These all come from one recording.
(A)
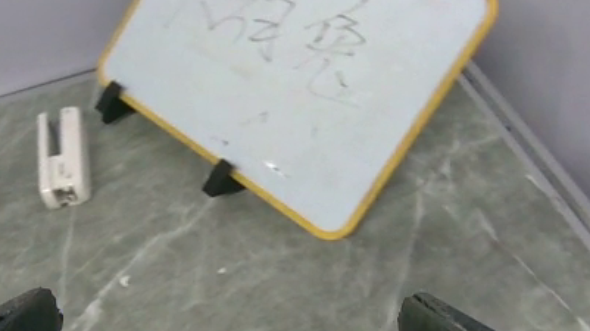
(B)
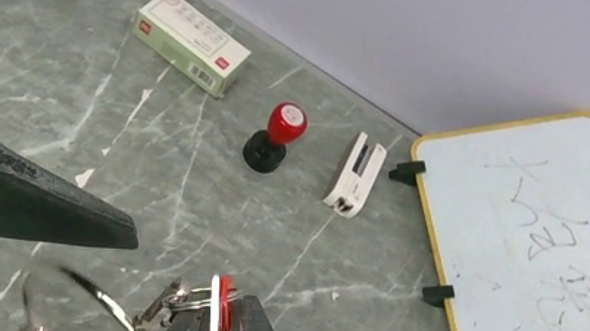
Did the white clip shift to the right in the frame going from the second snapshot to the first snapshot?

No.

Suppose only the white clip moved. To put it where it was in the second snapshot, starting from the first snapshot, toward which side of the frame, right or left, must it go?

Right.

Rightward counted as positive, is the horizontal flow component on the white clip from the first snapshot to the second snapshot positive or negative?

Positive.

